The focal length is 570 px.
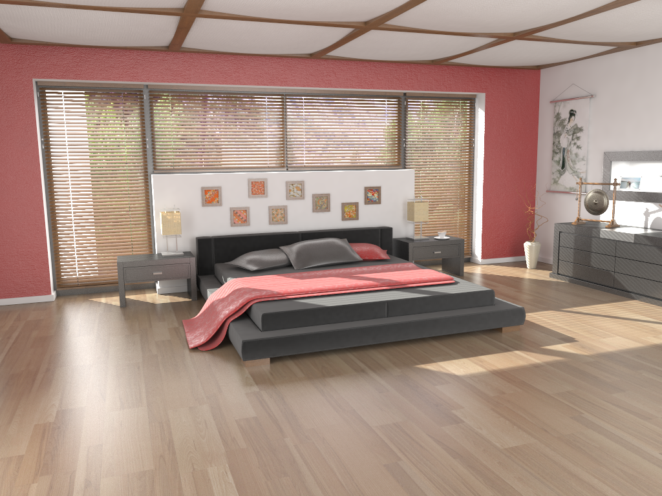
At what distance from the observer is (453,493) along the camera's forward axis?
2.27 metres

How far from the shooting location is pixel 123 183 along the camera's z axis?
5.83 m

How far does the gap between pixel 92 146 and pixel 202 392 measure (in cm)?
348

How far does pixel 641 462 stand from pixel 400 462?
1044 millimetres

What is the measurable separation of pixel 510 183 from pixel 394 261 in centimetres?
240

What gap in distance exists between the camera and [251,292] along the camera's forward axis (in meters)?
4.24

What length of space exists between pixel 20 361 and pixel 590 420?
354 centimetres

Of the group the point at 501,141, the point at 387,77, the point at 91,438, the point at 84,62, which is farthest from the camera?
the point at 501,141

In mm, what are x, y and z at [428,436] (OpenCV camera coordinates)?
(465, 904, 2740)

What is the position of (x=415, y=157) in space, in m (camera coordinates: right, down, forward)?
(1.02, -1.09, 6.92)

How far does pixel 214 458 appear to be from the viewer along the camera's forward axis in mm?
2568

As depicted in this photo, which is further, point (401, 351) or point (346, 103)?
point (346, 103)

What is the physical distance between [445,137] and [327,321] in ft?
12.6

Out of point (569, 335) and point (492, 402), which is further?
point (569, 335)

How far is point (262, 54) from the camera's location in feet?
18.6

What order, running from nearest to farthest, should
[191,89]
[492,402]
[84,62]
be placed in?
[492,402]
[84,62]
[191,89]

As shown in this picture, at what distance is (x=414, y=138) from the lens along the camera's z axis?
6.86 meters

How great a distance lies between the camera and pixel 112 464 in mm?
2531

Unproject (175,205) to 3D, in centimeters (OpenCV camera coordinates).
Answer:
(-156, -43, 576)

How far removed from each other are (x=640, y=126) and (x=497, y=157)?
5.49ft

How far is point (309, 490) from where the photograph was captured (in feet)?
7.57

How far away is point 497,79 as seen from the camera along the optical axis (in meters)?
6.94

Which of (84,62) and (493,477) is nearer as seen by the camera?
(493,477)
